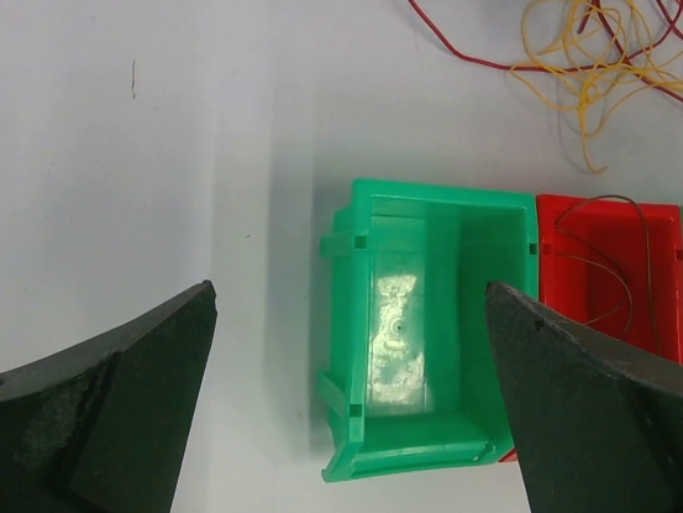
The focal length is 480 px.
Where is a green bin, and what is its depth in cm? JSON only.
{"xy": [408, 388], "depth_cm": 34.6}
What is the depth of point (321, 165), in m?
0.344
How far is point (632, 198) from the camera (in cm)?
42.7
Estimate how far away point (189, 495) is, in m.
0.300
